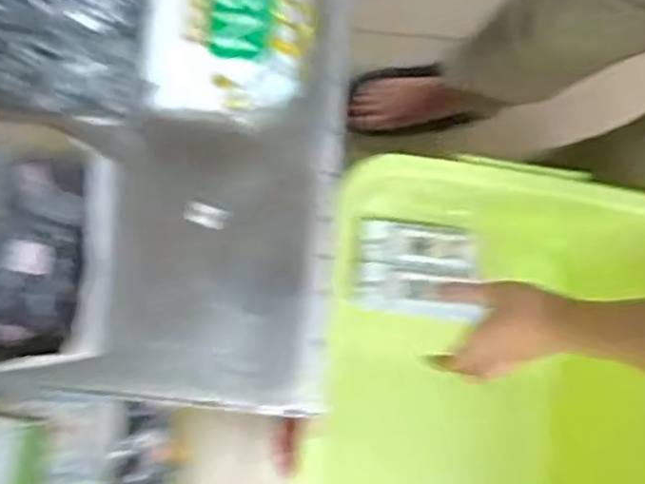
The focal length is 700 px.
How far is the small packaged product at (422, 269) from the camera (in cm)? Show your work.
Opposite edges: (351, 268), (478, 268)
Real size ≈ 16.6 cm
Size in pixels = 478 - 351 = 127 px
Distance = focal length · real size / size in pixels = 700 · 16.6 / 127 = 91.5 cm
